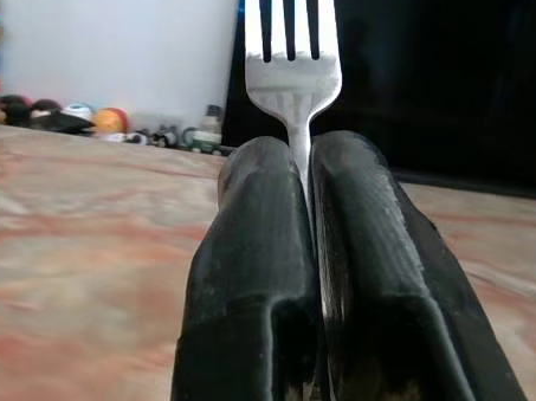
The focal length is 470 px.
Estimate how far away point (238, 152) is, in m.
0.10
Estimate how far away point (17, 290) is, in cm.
43.4
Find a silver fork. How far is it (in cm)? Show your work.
Pixel: (295, 90)
Endpoints: (246, 66), (340, 66)
Span in pixels = 340 - 246 = 94 px
Physical span ~ 2.3 cm
Distance = focal length * physical span / span in pixels = 470 * 2.3 / 94 = 11.5 cm
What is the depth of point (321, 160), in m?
0.09
